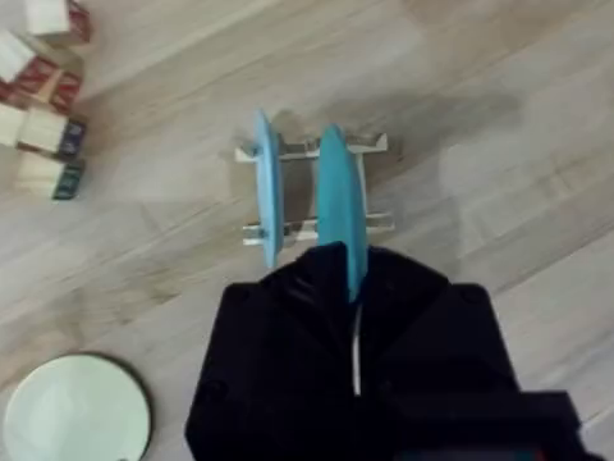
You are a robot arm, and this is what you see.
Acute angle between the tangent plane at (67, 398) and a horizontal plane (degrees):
3
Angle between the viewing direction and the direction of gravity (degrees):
2
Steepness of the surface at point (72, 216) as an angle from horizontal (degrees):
0
